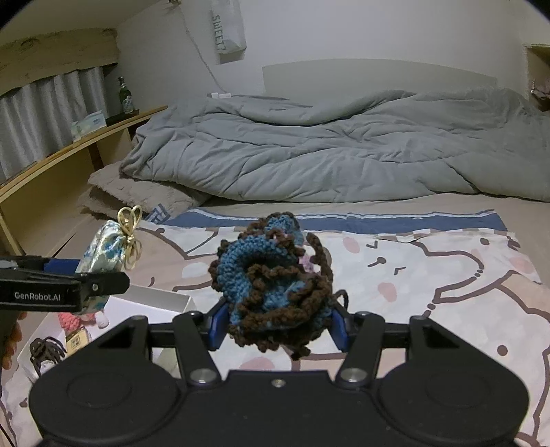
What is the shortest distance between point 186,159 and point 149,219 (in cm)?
20.2

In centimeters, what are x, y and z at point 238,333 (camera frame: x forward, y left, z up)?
(11.3, 2.0, -4.4)

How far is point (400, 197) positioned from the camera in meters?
0.62

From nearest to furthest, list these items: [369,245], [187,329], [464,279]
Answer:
[187,329]
[464,279]
[369,245]

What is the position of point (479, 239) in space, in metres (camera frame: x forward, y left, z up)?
(0.403, -0.400, -0.002)

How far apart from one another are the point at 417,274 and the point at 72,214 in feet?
3.97

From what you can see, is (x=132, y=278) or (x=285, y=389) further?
(x=132, y=278)

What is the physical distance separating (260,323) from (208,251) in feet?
1.48

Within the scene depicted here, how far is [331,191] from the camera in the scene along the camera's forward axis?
66.3cm

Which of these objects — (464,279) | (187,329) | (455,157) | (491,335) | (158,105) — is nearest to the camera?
(187,329)

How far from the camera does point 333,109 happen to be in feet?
2.83

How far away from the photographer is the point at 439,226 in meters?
0.48

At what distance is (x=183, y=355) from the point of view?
0.208ft

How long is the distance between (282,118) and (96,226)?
771 millimetres

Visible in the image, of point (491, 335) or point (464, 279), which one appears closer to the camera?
point (491, 335)

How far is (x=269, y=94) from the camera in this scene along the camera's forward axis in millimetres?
1029

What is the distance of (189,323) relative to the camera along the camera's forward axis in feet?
0.29

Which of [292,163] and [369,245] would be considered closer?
[369,245]

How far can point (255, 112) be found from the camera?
85.9cm

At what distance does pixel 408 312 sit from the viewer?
0.34m

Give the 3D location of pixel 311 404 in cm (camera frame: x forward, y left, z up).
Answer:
(4.7, -0.7, -3.6)

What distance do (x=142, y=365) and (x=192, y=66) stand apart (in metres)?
1.35

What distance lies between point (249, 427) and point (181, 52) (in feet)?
4.63
